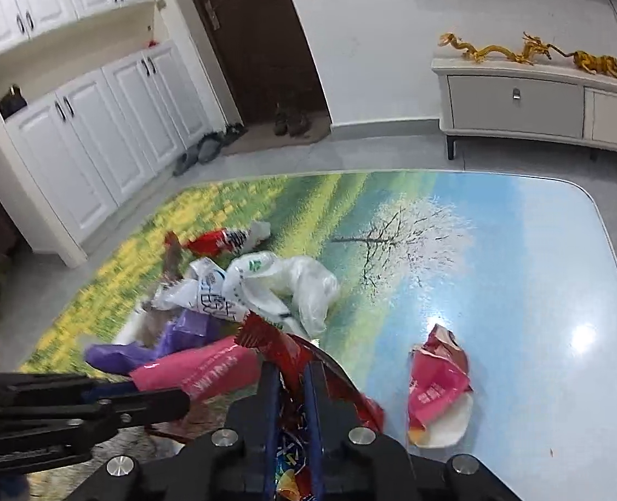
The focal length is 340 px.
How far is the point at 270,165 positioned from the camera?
179.0 centimetres

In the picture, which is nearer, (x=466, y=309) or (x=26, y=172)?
(x=466, y=309)

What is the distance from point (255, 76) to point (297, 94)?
0.362 m

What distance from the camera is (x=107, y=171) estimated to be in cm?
169.6

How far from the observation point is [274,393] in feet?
0.308

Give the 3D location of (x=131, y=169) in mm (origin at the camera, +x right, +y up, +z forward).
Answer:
(-1090, 532, 1859)

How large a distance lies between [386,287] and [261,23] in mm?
2421

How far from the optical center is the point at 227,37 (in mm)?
2126

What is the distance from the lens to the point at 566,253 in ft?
0.693

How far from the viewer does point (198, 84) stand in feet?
7.347

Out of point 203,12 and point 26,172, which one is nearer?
point 26,172

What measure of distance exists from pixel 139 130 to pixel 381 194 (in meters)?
2.056

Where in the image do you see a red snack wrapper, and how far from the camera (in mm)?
(295, 359), 114 mm

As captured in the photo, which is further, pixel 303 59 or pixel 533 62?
pixel 303 59

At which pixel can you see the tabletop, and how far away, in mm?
[542, 261], 213 mm

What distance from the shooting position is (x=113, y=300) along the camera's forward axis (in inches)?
13.37

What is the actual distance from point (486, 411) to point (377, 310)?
0.338 feet

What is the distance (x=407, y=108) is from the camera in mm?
1544

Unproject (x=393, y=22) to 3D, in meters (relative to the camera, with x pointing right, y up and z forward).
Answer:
(0.401, 1.063, 1.261)
